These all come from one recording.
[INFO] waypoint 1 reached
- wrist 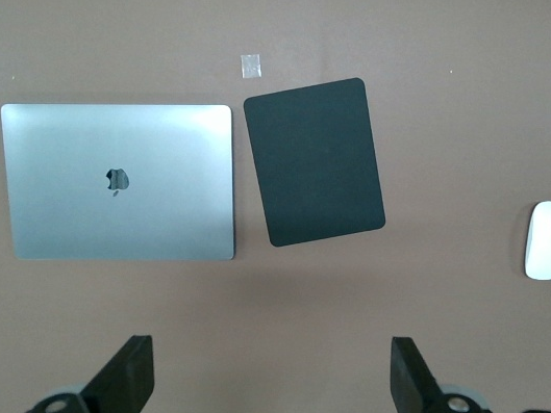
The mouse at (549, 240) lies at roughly 530 mm from the camera.
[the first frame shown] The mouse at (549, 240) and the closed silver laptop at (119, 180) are 590 mm apart.
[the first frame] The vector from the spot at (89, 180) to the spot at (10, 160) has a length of 108 mm.
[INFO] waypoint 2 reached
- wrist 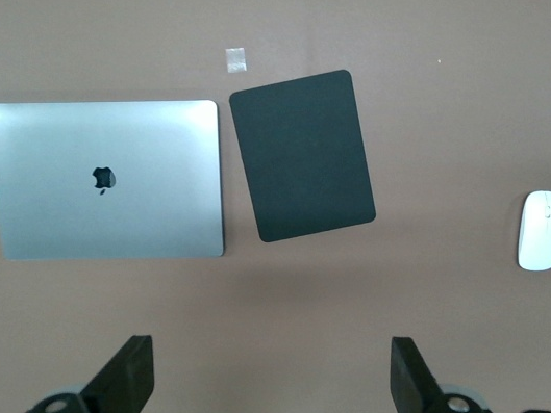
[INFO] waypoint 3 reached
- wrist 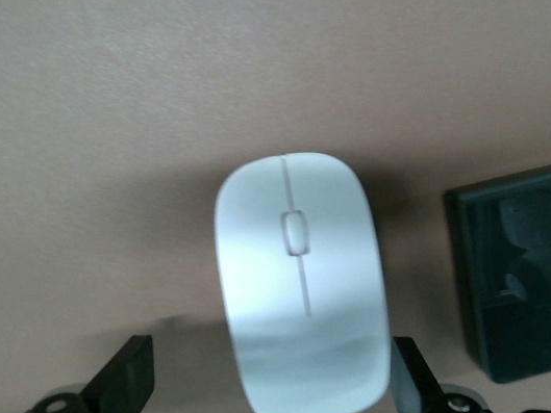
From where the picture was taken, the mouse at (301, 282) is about 149 mm away.
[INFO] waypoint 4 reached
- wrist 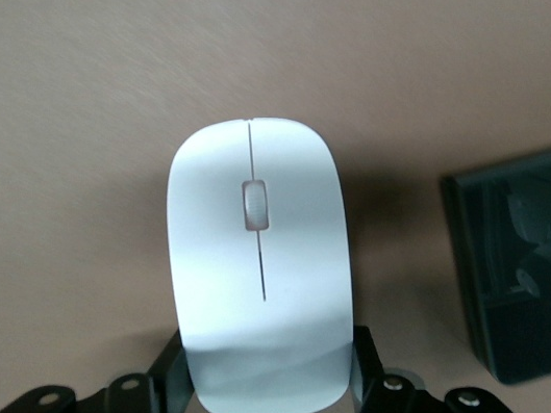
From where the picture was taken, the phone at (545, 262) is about 150 mm away.
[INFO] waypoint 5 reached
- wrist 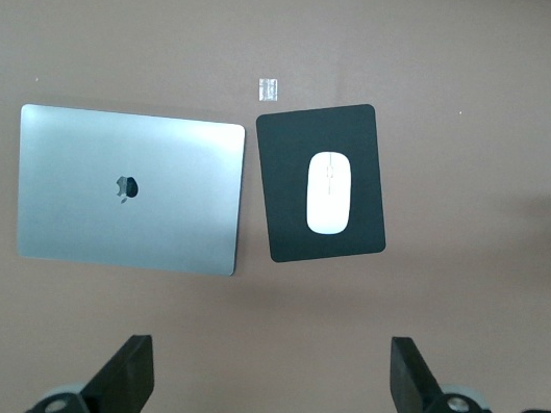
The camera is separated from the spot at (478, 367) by 583 mm.
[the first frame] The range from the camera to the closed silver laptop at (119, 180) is 552 mm.
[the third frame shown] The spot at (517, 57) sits 154 mm from the camera.
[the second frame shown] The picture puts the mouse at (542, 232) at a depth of 524 mm.
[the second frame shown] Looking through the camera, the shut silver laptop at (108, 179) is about 548 mm away.
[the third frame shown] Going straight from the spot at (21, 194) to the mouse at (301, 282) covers 112 mm.
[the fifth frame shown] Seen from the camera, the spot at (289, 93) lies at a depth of 545 mm.
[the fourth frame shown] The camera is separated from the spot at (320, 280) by 135 mm.
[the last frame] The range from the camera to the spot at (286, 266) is 577 mm.
